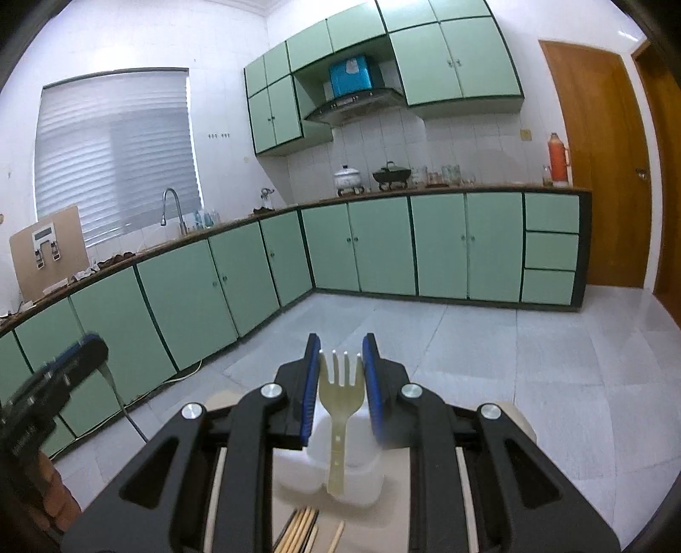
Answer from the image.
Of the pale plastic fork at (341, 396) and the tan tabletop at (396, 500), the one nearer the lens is the pale plastic fork.
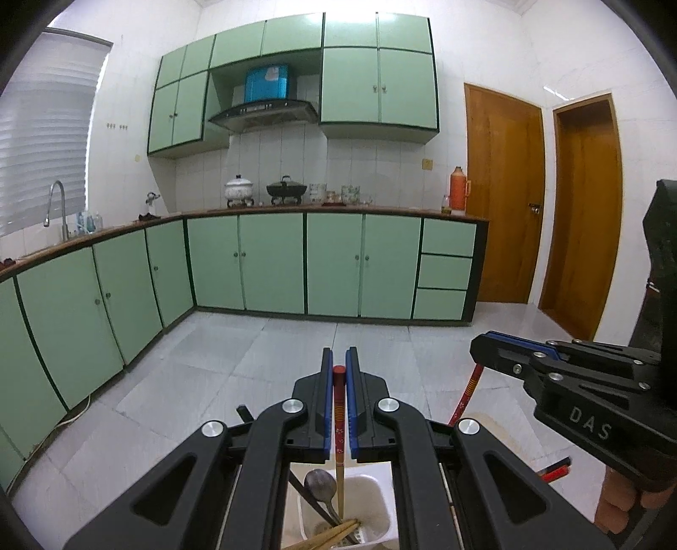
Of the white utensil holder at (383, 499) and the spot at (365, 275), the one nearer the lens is the white utensil holder at (383, 499).
